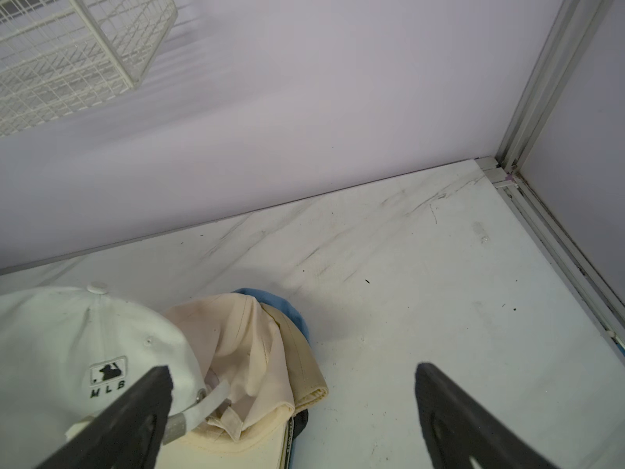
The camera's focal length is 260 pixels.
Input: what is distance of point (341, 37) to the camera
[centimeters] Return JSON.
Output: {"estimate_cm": 32.6}
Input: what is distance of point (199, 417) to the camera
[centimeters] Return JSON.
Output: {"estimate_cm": 24.1}
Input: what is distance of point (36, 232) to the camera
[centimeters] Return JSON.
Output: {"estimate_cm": 50.6}
